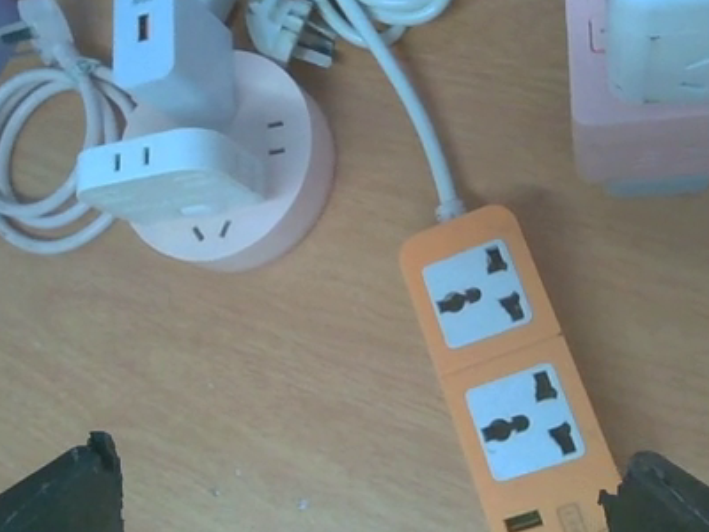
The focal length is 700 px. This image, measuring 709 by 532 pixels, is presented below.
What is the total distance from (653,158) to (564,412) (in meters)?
0.092

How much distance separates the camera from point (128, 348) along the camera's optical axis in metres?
0.344

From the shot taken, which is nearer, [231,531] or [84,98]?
[231,531]

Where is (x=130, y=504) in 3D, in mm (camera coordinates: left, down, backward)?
(104, 111, -328)

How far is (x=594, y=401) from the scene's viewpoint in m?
0.270

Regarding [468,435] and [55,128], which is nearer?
[468,435]

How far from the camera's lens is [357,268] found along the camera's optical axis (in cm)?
31.2

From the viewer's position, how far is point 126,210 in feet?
0.941

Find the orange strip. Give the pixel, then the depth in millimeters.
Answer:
(500, 389), 254 millimeters

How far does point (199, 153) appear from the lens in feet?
0.822

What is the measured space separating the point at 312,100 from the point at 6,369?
21.3 cm

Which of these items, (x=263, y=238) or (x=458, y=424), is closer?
(x=458, y=424)

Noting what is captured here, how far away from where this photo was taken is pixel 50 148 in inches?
15.04

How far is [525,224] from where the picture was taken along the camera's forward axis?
29.1 cm

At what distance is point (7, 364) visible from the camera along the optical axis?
366 mm

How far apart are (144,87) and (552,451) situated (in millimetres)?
205

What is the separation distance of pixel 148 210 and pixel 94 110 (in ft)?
0.333

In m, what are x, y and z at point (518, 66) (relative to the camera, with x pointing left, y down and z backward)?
(-0.073, -0.088, -0.304)
